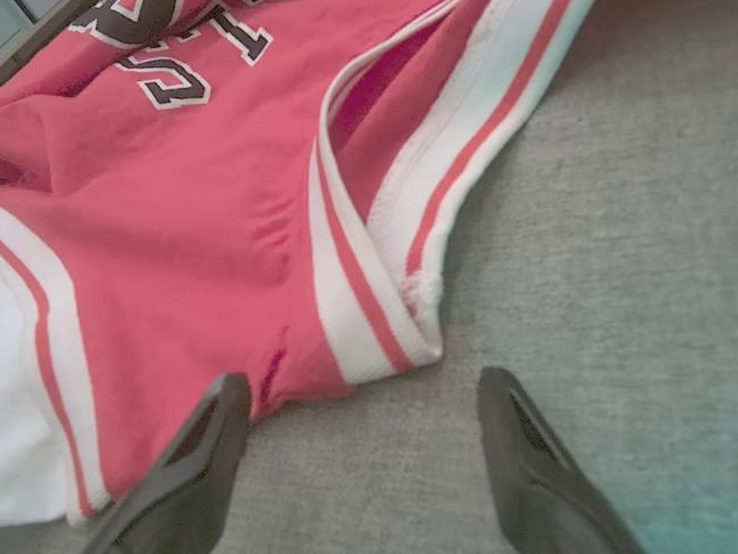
Please identify which of the point at (282, 125) and the point at (385, 245) is nearest the camera.
(A) the point at (385, 245)
(B) the point at (282, 125)
A
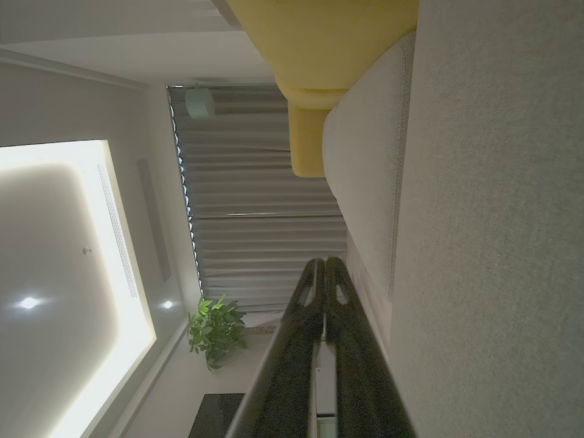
Please identify which of the point at (300, 158) and the point at (258, 233) is nearest the camera.
(A) the point at (258, 233)
(B) the point at (300, 158)
B
